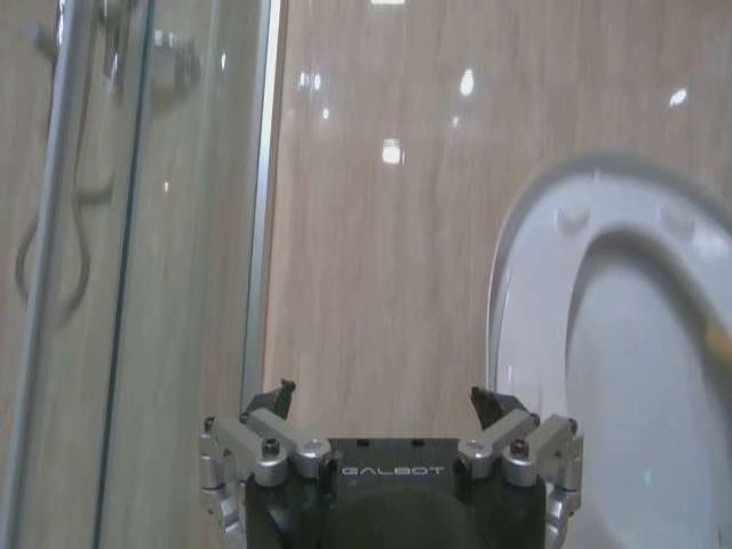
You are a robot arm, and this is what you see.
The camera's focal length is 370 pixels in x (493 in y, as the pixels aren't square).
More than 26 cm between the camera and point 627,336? yes
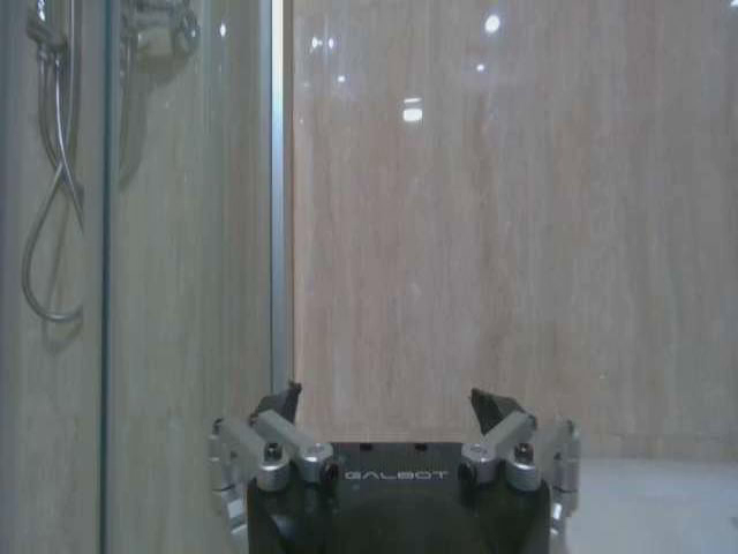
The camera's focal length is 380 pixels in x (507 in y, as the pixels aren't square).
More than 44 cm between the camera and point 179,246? yes
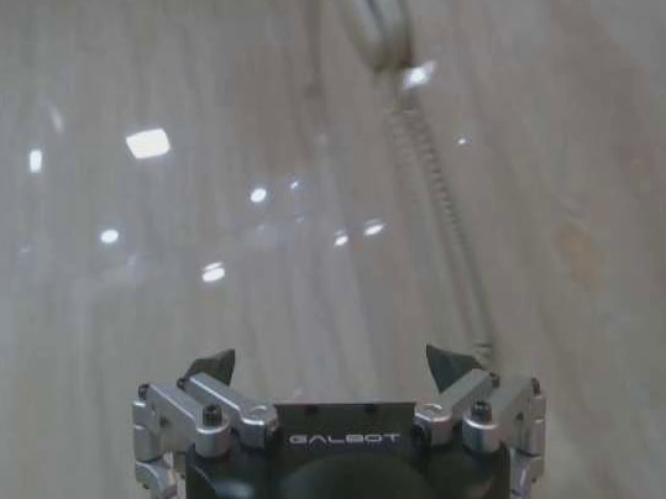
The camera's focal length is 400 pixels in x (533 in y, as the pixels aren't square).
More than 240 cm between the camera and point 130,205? no
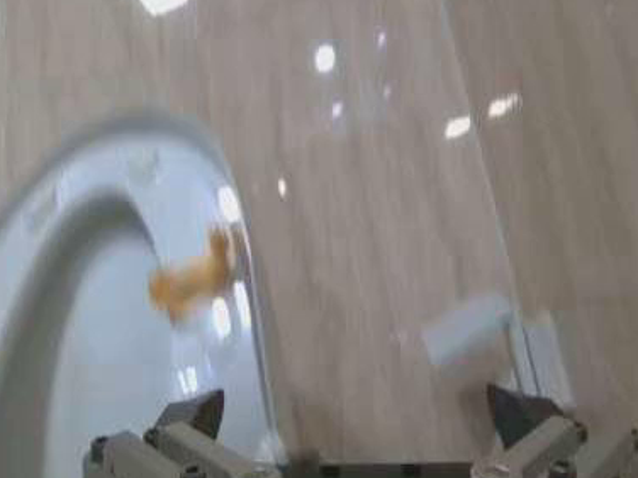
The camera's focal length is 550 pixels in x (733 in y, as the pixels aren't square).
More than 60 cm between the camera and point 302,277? yes
